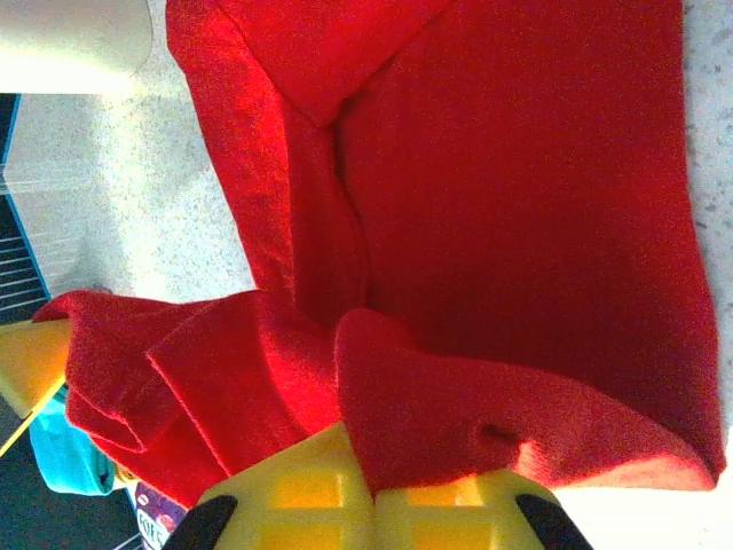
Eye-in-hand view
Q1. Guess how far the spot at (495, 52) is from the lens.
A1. 0.161m or so.

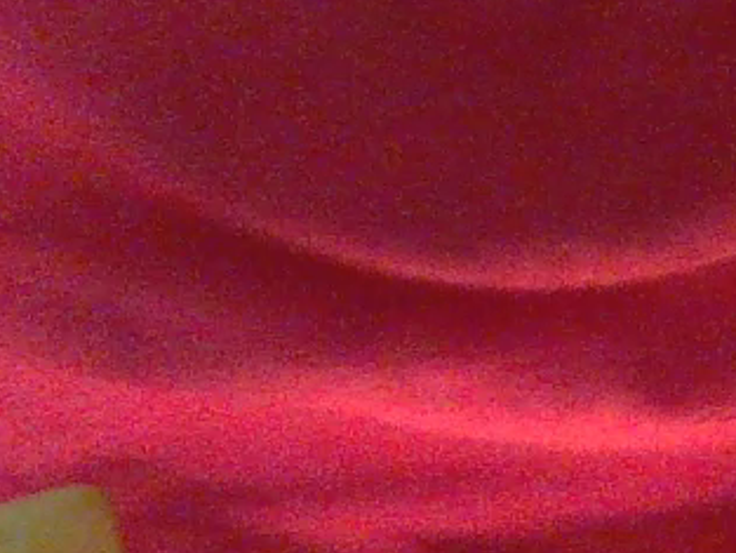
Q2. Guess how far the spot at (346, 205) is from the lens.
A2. 0.105m or so.

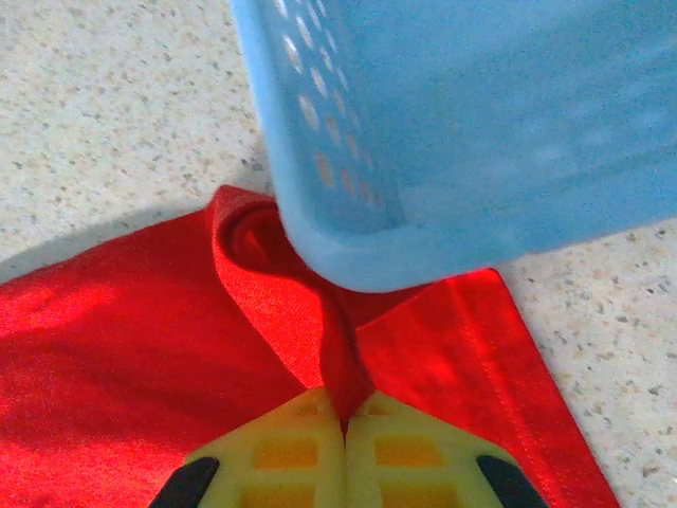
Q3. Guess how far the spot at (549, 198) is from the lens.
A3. 0.066m or so.

